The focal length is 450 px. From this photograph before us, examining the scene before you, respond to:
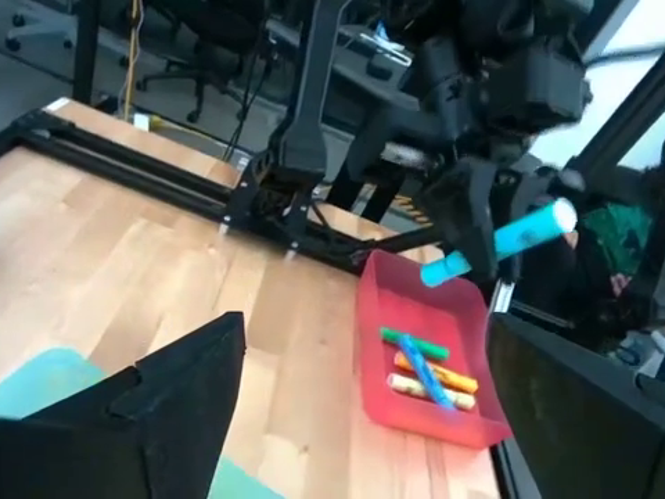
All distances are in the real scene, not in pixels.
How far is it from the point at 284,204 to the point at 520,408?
601 mm

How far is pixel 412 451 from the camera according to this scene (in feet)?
1.686

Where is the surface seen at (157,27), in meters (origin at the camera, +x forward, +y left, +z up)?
(3.194, 1.271, 1.611)

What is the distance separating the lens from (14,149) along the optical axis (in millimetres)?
613

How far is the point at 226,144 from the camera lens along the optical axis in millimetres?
2561

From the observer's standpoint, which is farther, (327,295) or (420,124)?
(327,295)

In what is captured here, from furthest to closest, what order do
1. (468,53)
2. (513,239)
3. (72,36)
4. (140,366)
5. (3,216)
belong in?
(72,36)
(3,216)
(468,53)
(513,239)
(140,366)

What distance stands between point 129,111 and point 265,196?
199.4 centimetres

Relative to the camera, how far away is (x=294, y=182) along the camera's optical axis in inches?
24.86

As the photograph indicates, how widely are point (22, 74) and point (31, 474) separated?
2859 millimetres

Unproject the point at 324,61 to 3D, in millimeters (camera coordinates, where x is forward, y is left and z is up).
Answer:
(601, 11, 251)

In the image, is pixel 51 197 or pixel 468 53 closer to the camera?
pixel 468 53

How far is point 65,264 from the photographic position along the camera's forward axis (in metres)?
0.505

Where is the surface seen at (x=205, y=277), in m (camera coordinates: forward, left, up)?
(0.586, 0.168, -0.037)

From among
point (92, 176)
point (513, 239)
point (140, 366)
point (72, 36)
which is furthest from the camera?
point (72, 36)

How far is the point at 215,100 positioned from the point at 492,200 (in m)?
2.926

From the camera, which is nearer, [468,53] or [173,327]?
[468,53]

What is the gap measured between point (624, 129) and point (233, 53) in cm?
277.6

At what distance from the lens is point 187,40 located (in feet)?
10.481

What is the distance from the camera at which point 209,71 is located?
3.011 metres

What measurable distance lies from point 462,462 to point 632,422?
0.535m

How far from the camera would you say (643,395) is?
2.54 inches

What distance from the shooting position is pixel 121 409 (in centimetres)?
6.0
